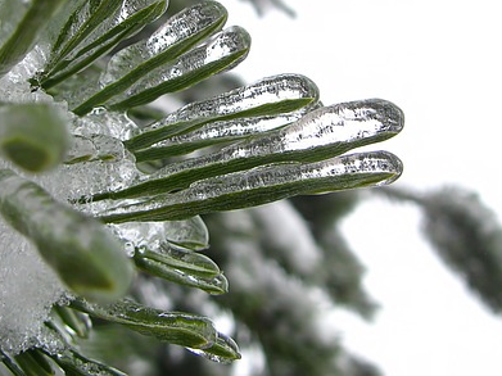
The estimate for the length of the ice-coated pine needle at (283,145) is 3 centimeters.
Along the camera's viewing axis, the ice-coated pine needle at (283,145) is 10 centimeters out.
